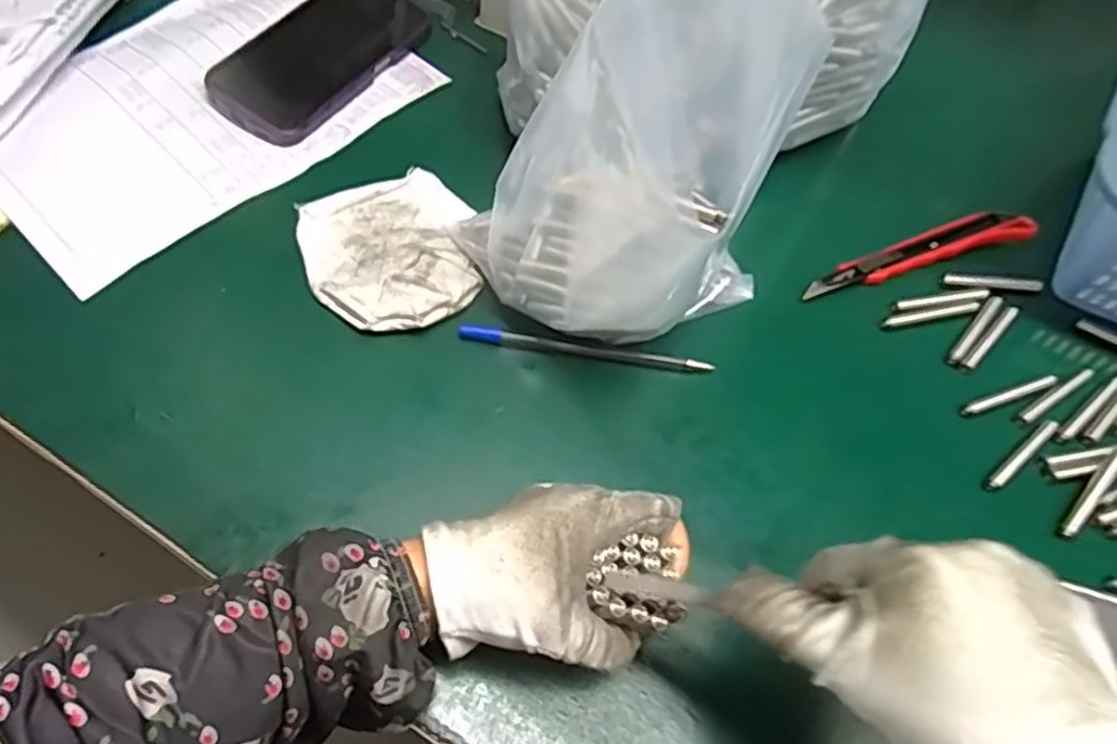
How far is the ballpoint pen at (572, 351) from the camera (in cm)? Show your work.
Edge pixels: (457, 331), (712, 372)
Actual size across the line of sight ≈ 14.5 cm
Size in pixels = √((712 - 457)² + (372 - 331)²) = 258 px
Focal length ≈ 740 px
Distance from the camera = focal length · actual size / size in pixels = 740 · 14.5 / 258 = 41.6 cm
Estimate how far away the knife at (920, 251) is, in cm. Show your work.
Edge pixels: (804, 291), (1037, 222)
Actual size across the line of sight ≈ 14.7 cm
Size in pixels = √((1037 - 804)² + (291 - 222)²) = 243 px
Distance from the camera = focal length · actual size / size in pixels = 740 · 14.7 / 243 = 44.8 cm
